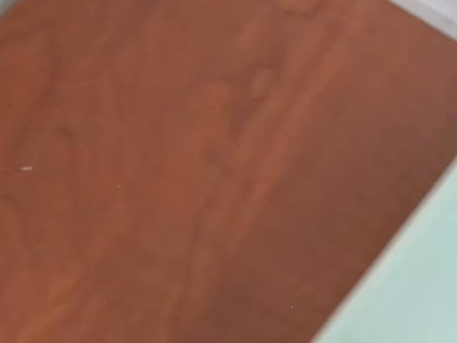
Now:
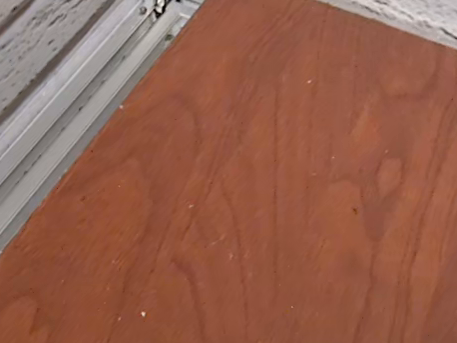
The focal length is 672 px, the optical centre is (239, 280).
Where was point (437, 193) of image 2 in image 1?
[298, 104]
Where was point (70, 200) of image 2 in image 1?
out of view
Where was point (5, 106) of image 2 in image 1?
out of view
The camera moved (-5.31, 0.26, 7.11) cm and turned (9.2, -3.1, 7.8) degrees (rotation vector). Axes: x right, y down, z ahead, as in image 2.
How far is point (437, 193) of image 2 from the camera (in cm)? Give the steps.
Same point in image 1: (298, 104)
Lens distortion: small, but non-square pixels can throw off triangulation
Depth by eye ≈ 34.5 cm
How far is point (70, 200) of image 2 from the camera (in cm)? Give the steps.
Same point in image 1: out of view, so can't triangulate
Depth by eye ≈ 32.6 cm
